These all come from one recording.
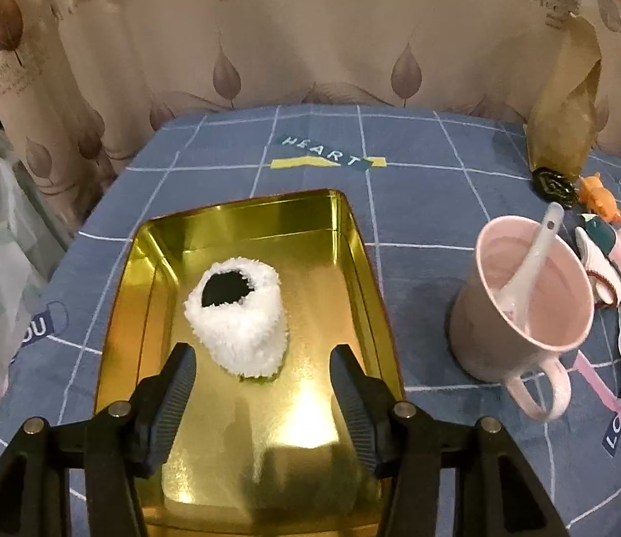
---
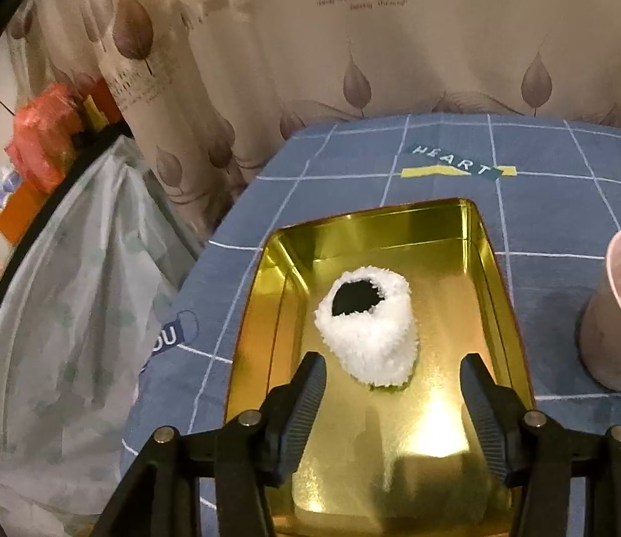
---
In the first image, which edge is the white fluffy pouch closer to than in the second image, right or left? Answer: Left
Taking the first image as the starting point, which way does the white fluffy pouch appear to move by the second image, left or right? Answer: Right
